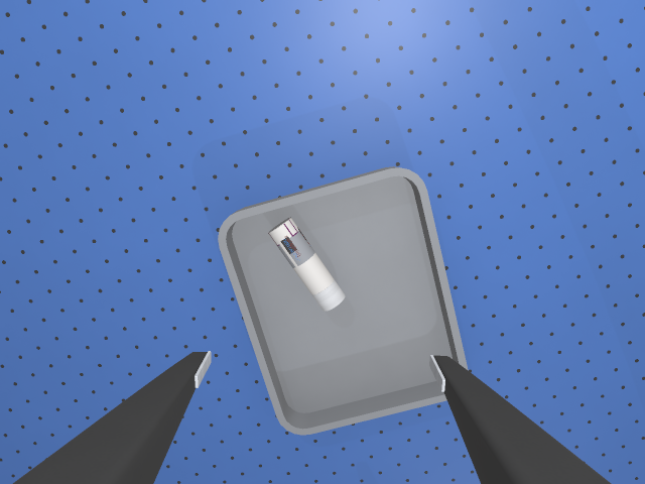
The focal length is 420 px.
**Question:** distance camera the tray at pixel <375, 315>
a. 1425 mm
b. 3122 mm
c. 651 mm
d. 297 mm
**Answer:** d.

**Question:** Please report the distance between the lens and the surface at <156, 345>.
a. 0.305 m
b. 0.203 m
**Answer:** a.

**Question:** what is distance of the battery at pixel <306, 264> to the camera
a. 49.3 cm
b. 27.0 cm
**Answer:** b.

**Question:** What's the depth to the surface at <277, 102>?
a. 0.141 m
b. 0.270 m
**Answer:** b.

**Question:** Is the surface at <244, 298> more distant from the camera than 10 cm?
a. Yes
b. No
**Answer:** a.

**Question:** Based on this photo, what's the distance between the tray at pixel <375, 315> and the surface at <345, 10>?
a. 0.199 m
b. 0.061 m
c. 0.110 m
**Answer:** a.

